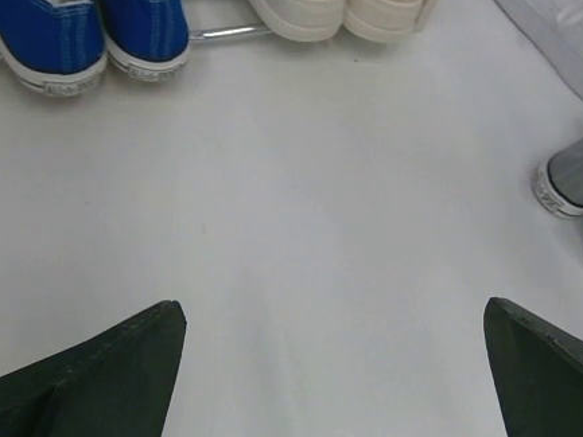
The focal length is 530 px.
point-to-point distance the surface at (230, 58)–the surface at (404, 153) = 19 centimetres
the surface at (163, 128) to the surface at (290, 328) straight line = 20 centimetres
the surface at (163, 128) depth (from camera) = 44 centimetres
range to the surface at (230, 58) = 50 centimetres
